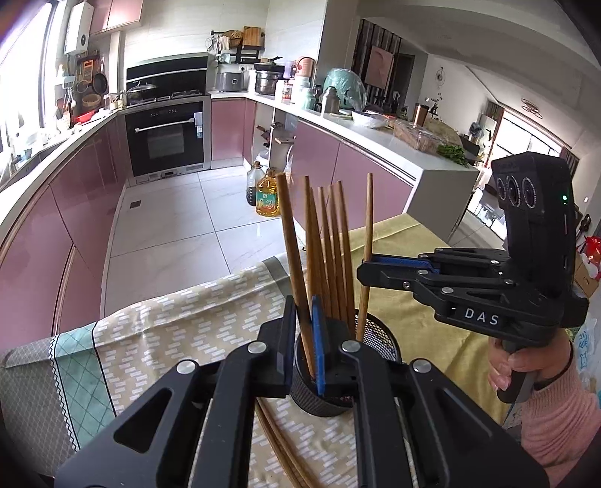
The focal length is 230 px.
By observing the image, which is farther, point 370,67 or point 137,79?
point 370,67

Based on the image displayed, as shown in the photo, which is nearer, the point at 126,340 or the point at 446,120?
the point at 126,340

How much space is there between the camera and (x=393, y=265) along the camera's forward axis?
153mm

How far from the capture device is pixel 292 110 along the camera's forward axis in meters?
1.165

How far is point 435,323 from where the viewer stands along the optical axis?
300 millimetres

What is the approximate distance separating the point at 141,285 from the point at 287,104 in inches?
55.32

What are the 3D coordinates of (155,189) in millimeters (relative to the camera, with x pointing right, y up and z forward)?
(-1342, 493, 1772)

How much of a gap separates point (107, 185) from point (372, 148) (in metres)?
1.744

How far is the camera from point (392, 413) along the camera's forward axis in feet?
0.150

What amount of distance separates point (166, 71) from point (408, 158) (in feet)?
7.767

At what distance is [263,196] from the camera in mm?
1566

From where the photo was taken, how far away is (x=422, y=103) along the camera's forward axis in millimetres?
3490

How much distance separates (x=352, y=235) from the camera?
1.391 ft

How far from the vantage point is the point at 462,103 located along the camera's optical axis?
11.637 feet

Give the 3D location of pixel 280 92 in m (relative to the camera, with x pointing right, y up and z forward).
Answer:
(-0.172, 1.185, 1.537)

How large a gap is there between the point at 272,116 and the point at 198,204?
2.899 feet

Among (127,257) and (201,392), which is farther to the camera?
(127,257)

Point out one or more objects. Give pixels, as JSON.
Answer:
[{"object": "mesh holder", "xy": [379, 338]}]
